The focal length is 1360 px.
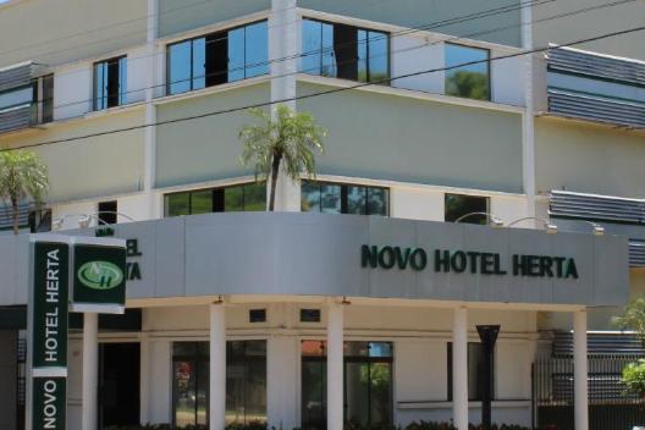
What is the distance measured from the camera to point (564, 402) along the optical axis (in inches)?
1429

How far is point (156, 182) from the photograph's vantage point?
3630cm

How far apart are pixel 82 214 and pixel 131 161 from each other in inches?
93.6

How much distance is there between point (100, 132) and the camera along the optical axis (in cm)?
3848

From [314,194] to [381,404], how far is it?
534 cm

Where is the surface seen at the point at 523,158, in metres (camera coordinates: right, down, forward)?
(5.57, -1.58, 37.77)

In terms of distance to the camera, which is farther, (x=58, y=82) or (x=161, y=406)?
(x=58, y=82)

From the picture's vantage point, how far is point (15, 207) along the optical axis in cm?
3762

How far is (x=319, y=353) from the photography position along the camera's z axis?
31818 millimetres

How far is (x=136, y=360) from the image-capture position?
116 ft

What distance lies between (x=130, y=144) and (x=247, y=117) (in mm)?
4955

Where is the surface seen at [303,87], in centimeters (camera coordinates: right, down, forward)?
(-46, -310, 3288)

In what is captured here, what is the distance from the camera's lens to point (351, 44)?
112ft

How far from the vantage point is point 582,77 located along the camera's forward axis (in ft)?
128

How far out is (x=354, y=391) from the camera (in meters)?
32.8

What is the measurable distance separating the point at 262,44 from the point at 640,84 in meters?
13.1

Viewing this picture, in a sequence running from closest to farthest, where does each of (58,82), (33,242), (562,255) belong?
(33,242) → (562,255) → (58,82)

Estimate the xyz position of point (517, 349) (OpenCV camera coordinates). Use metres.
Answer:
(5.13, 3.55, 36.18)

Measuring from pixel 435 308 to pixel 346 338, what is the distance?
9.40 ft

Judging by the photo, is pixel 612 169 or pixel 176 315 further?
pixel 612 169

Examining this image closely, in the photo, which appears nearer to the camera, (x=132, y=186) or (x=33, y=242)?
(x=33, y=242)

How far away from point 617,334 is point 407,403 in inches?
309

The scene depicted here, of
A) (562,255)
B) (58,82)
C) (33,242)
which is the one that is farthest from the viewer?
(58,82)
